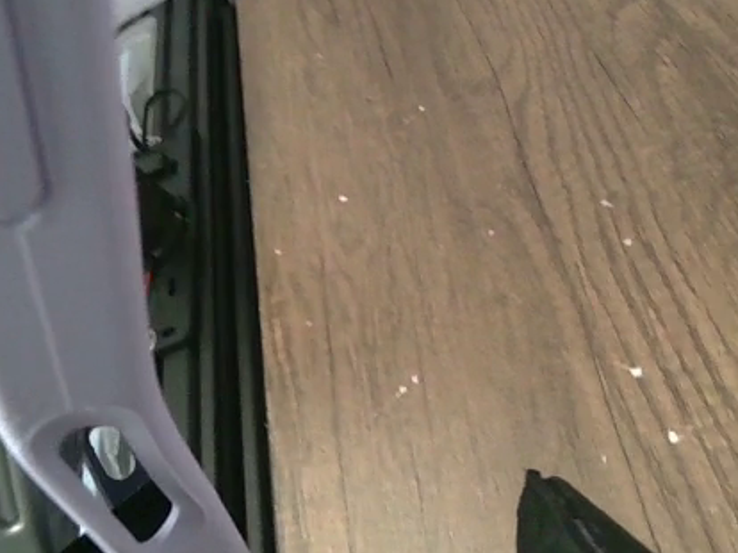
the camera and the spot at pixel (573, 170) less than 90 centimetres apart? Answer yes or no.
Answer: yes
How far does the spot at pixel (583, 216) sit from the spot at pixel (544, 523)?
Answer: 30.4 centimetres
How far into the scene is the spot at pixel (544, 523), counting from the camera?
Answer: 8.7 centimetres
Straight-line distance, the spot at pixel (498, 41) to the spot at pixel (318, 359)?
Answer: 23.8 centimetres
Between the spot at pixel (318, 359) and the spot at pixel (660, 503), what's closest to the camera?
Answer: the spot at pixel (660, 503)
the depth at the spot at pixel (498, 41)?
Answer: 45.7 centimetres
Could you estimate how far the spot at pixel (175, 214) is from the camera?
Answer: 48.4 centimetres
